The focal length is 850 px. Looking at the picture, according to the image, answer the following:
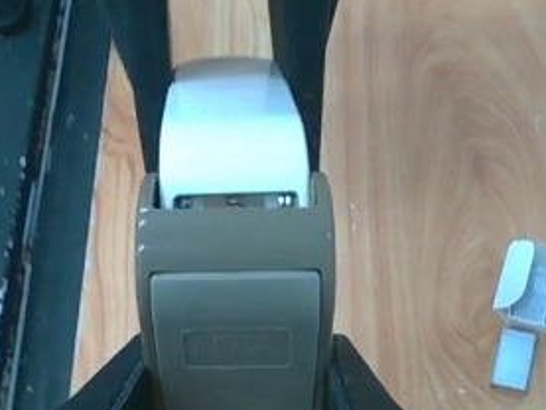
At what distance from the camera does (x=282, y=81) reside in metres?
0.138

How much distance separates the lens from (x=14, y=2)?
0.459m

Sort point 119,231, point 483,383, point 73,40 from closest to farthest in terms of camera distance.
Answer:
point 483,383 < point 119,231 < point 73,40

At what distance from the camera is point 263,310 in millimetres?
120

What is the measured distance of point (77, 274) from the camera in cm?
37.2

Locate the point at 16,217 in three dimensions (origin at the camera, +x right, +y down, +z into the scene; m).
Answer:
(-0.119, 0.006, 0.394)

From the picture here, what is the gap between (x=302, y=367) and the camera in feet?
0.405

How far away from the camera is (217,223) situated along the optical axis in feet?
0.389

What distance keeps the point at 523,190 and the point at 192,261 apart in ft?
0.828

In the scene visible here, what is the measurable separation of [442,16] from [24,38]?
0.217 meters

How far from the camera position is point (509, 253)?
1.031ft

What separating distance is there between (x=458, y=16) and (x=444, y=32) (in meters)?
0.011

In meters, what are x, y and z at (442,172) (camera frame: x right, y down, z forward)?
(0.071, -0.013, 0.357)

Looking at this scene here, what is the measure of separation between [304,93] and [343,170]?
0.700ft

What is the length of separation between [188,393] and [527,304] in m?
0.207

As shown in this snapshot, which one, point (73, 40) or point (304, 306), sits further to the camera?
point (73, 40)

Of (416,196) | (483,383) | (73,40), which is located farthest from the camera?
(73,40)

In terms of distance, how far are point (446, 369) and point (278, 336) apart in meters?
0.204

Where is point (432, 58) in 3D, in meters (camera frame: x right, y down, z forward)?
(0.073, -0.067, 0.390)

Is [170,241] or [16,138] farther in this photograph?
[16,138]

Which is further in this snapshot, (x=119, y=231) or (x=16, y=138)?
(x=16, y=138)

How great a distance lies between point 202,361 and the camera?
124mm

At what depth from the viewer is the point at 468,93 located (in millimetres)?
376
